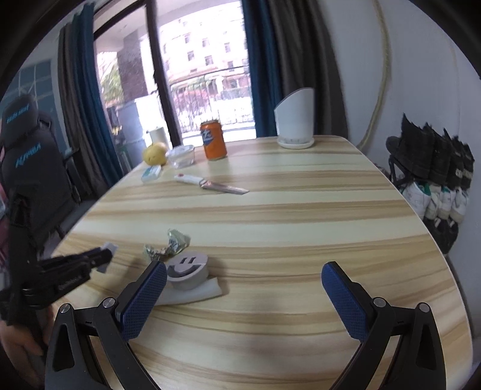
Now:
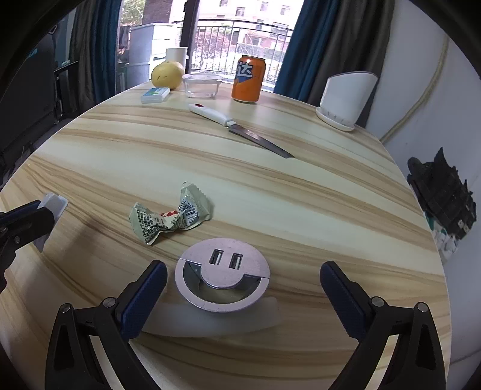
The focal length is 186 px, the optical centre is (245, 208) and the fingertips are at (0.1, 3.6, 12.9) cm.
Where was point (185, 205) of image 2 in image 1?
[171, 240]
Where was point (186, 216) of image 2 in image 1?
[173, 246]
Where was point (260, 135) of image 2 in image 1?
[226, 184]
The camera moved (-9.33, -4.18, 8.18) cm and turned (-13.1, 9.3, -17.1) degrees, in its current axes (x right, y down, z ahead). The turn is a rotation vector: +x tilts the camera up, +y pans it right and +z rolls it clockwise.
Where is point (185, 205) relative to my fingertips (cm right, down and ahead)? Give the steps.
Match in image 1: (171, 240)
Lens distortion: too large to triangulate
Depth by eye: about 13.9 cm
Right of the camera = (x - centre x) * depth / focal length = (185 - 245) * 13.9 / 186 = -4.5 cm
Down from the camera = (y - centre y) * depth / focal length = (205 - 208) * 13.9 / 186 = -0.2 cm
From the fingertips = (right, down, depth) - fingertips = (-4.5, -0.2, 13.9) - (0.1, 3.6, 12.9) = (-4.6, -3.8, 1.0) cm
Between the fingers? no
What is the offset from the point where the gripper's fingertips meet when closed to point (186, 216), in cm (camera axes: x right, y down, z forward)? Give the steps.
Match in image 1: (173, 246)
Lens distortion: too large to triangulate
Depth by eye: about 13.9 cm
Right of the camera: about -4.6 cm
Down from the camera: about 0.6 cm
From the fingertips = (right, down, depth) - fingertips = (-4.6, 0.6, 13.9) - (0.1, 3.6, 12.9) = (-4.7, -3.0, 1.0) cm
Between the fingers? no
